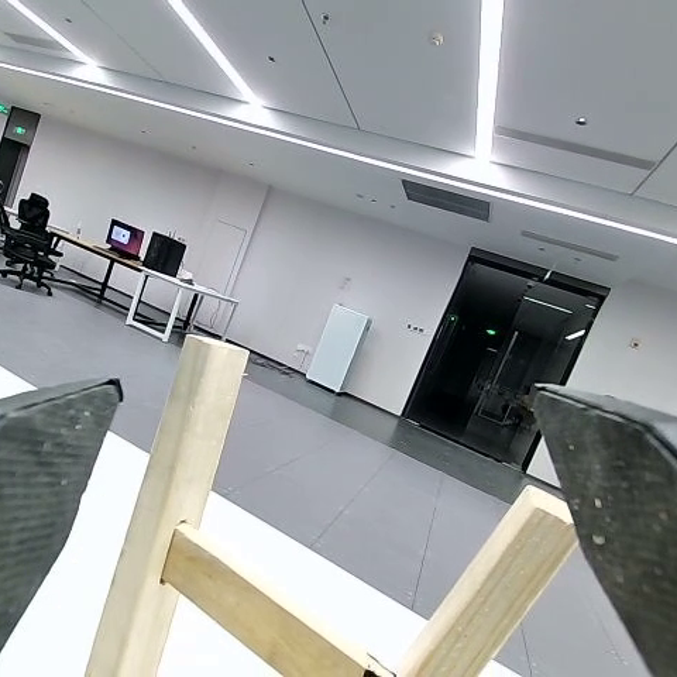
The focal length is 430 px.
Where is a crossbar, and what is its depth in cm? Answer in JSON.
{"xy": [250, 602], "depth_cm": 19.2}
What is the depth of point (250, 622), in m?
0.191
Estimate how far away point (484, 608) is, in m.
0.155
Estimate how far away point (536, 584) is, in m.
0.152
